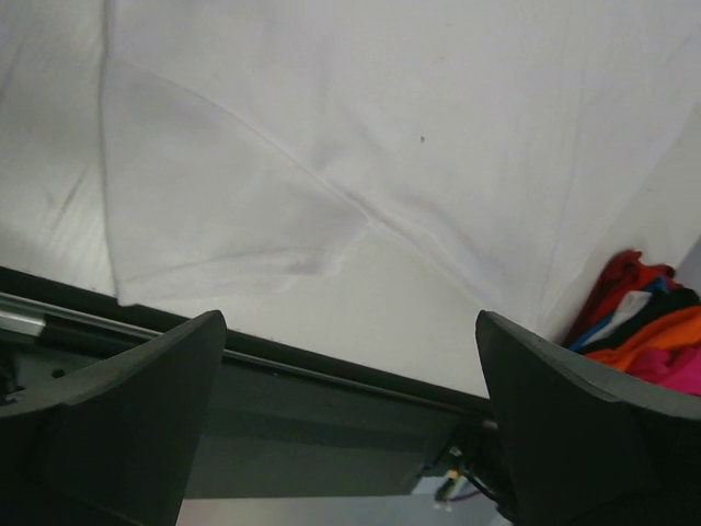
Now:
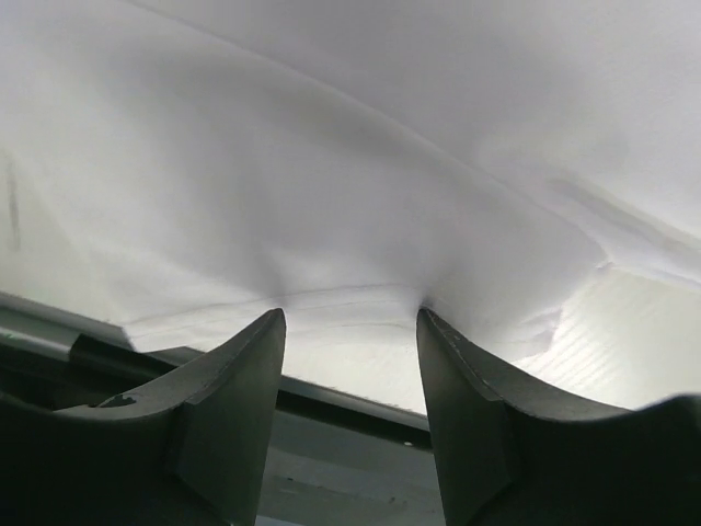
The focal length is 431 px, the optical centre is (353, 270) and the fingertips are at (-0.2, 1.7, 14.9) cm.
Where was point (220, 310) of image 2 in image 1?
[189, 268]
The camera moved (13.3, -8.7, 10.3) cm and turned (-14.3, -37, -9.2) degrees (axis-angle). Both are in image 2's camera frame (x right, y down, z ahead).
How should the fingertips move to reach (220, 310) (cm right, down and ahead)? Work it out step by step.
Match in image 1: (189, 268)
Lens distortion: small
Without the rotation = (189, 268) rotated by (14.3, 37, 9.2) degrees = (489, 152)
Parallax in x = 489 − 220 = 269 px
Pixels from centre = 489 − 353 = 136 px
Depth = (focal length × move right − pixels from centre × move ahead) / parallax = (431 × 13.3 − 136 × 10.3) / 269 = (5732.3 − 1400.8) / 269 = 4331.5 / 269 = 16.1 cm
Right of the camera = (x − centre x) × depth / focal length = (220 − 353) × 16.1 / 431 = -5.0 cm
Down from the camera = (y − centre y) × depth / focal length = (310 − 270) × 16.1 / 431 = 1.5 cm
Offset = (right, down, depth) − fingertips = (-5.0, 1.5, 16.1) − (-0.2, 1.7, 14.9) = (-4.8, -0.2, 1.2) cm
Between the fingers? maybe
